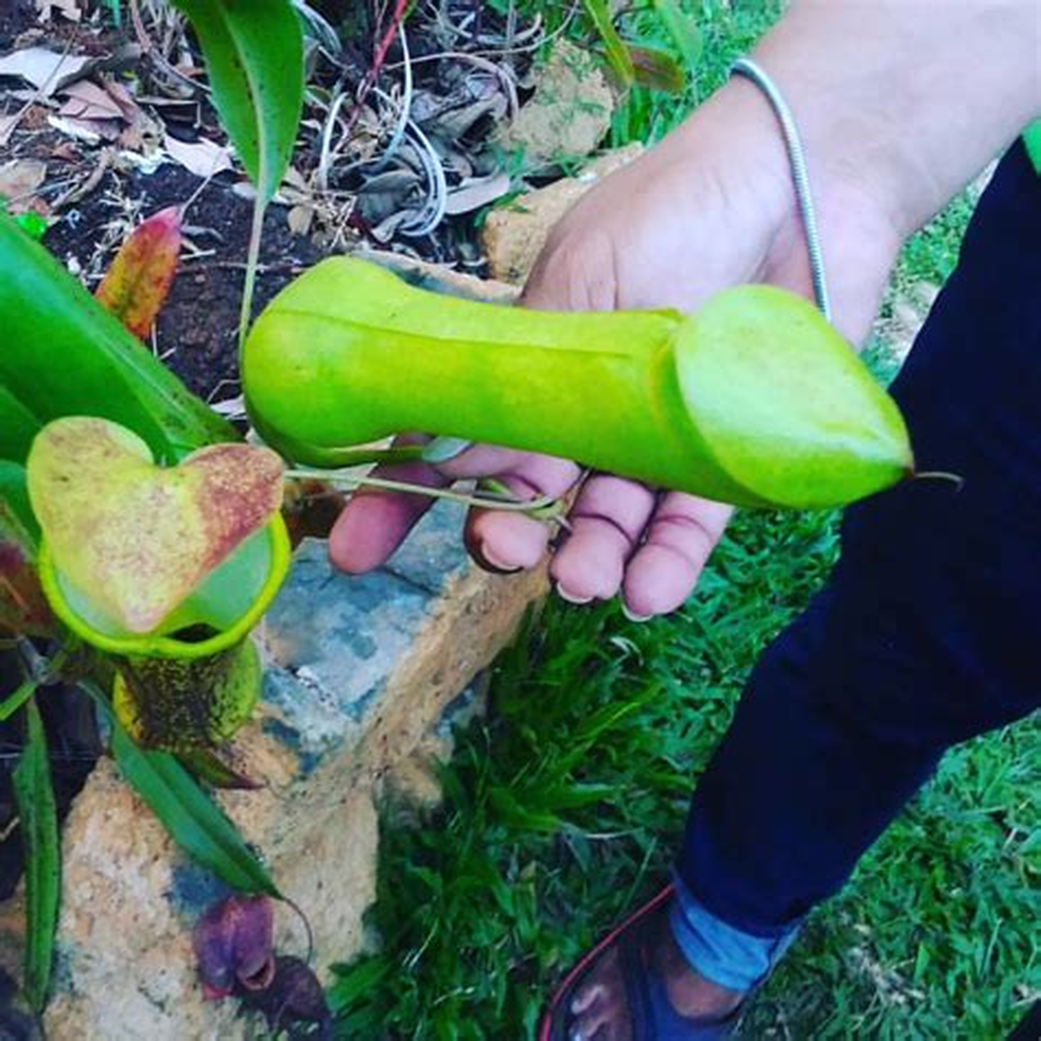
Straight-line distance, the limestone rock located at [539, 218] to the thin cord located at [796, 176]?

About 10.0 inches

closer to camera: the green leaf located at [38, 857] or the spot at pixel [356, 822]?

The green leaf located at [38, 857]

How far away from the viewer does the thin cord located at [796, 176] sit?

About 26.9 inches

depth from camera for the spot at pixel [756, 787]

About 31.5 inches

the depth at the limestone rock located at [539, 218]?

About 36.3 inches

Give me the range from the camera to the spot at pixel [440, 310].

About 21.2 inches

